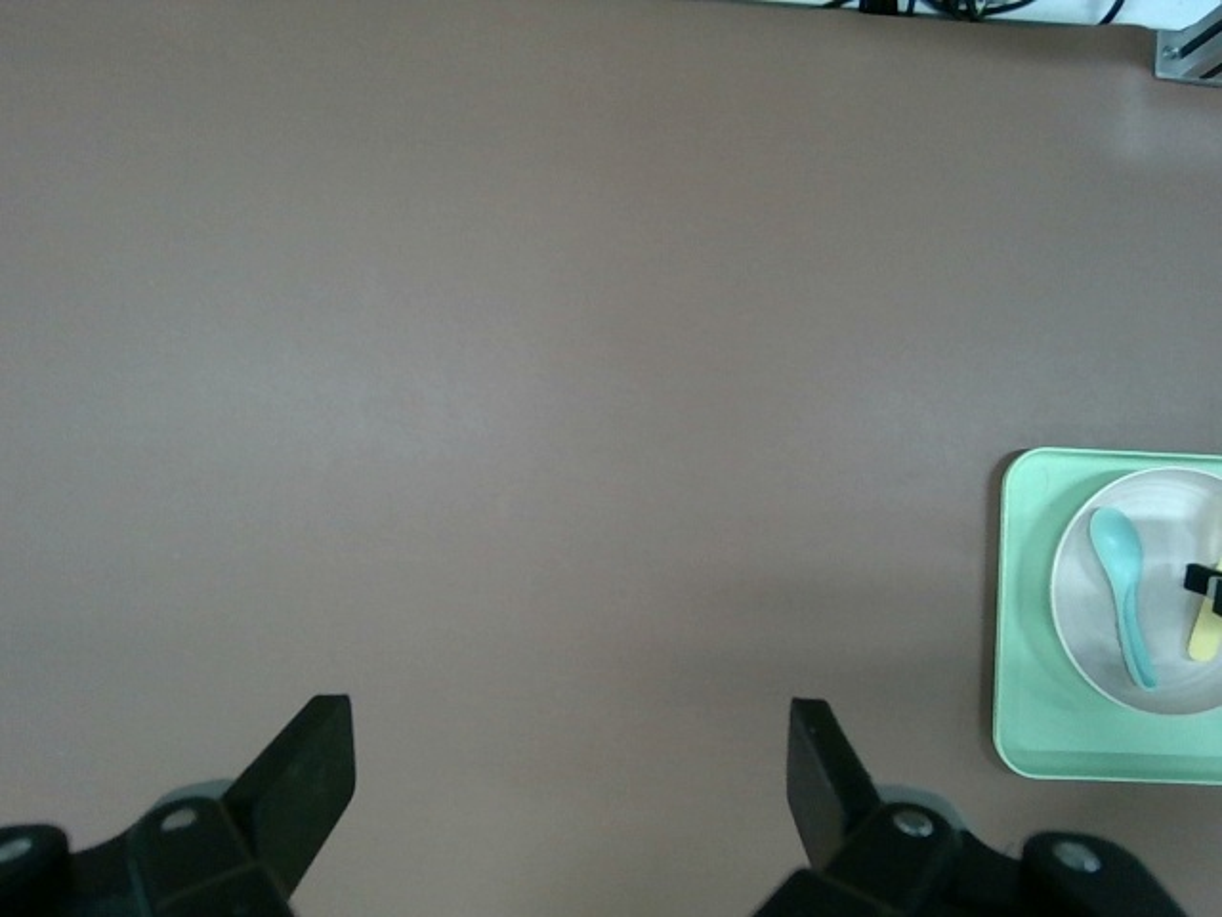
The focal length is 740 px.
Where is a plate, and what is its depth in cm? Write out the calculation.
Position in the image: (1173, 505)
Edges: (1136, 472), (1136, 707)
Size in the image = 707 - 472 = 235 px
True size ~ 18.7 cm
Depth = focal length * true size / size in the image = 740 * 18.7 / 235 = 58.9 cm
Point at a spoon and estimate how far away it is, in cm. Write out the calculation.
Position in the image: (1114, 535)
Edges: (1106, 506), (1155, 687)
Size in the image = sqrt((1155 - 1106)**2 + (687 - 506)**2) = 188 px
True size ~ 14.8 cm
Depth = focal length * true size / size in the image = 740 * 14.8 / 188 = 58.3 cm
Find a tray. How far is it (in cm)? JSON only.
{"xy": [1058, 730], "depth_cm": 59.2}
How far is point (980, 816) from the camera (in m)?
0.589
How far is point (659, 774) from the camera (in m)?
0.580
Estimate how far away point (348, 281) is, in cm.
58.6
